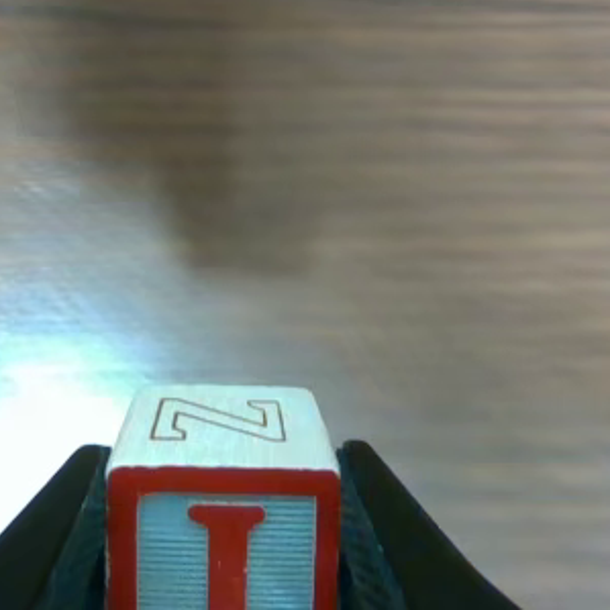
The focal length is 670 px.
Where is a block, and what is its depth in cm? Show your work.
Pixel: (221, 470)
Opposite edges: (107, 497), (339, 497)
Apparent size = 339 − 107 = 232 px
Real size ≈ 2.8 cm
Depth = focal length × real size ÷ apparent size = 670 × 2.8 ÷ 232 = 8.1 cm
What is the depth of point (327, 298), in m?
0.17
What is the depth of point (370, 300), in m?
0.17
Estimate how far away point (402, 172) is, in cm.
16.4
